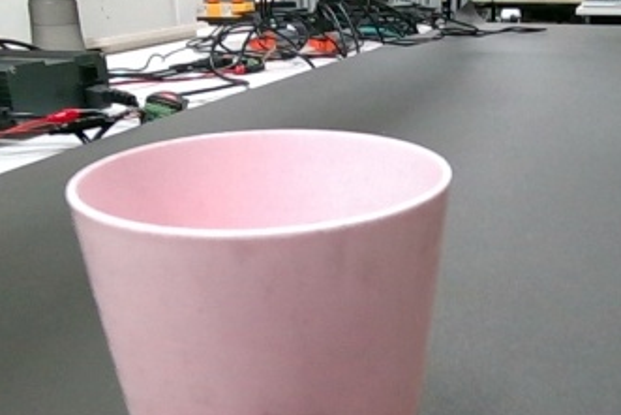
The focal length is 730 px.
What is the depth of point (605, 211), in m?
0.382
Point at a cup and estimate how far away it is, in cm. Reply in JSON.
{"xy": [265, 329], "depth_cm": 12.0}
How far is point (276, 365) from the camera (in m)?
0.124
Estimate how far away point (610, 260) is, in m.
0.319
